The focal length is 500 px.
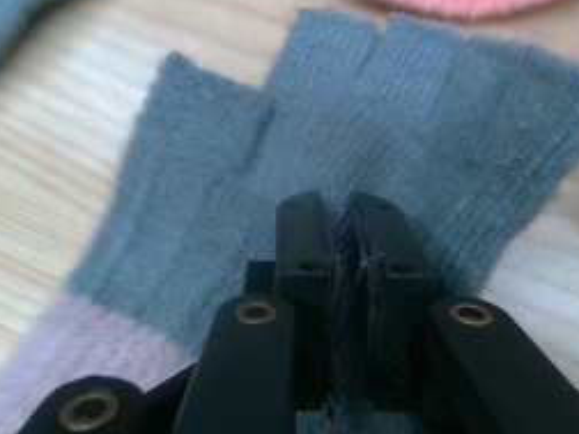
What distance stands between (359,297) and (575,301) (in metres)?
0.071

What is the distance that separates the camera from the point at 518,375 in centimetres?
5.8

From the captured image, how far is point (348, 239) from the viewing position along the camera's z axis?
99 millimetres

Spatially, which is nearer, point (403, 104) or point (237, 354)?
point (237, 354)

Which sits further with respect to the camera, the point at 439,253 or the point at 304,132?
the point at 304,132

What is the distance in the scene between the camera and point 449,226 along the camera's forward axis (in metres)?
0.098

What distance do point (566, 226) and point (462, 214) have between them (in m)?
0.051

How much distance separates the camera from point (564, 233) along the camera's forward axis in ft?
0.425

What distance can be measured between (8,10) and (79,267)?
8.5 cm

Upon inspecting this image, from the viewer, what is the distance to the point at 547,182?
0.312 ft

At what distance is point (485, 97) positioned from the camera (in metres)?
0.109

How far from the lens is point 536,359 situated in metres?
0.061

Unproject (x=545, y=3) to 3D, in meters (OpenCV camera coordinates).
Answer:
(0.081, -0.067, 0.156)

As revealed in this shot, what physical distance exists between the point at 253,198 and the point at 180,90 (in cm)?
4.3

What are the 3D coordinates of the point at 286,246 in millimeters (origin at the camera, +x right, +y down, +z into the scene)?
(-1, 5, 82)

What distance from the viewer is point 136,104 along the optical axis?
0.147m

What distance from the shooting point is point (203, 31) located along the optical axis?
15.7 centimetres

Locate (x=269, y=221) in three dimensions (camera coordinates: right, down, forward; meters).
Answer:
(-0.004, 0.001, 0.110)

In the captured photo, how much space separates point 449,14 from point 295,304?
11.5cm

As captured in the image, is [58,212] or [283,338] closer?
[283,338]

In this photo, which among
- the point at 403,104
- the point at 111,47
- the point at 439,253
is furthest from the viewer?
the point at 111,47

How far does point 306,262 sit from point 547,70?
2.72 inches

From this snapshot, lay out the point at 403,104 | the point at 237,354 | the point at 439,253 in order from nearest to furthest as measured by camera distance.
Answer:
the point at 237,354
the point at 439,253
the point at 403,104
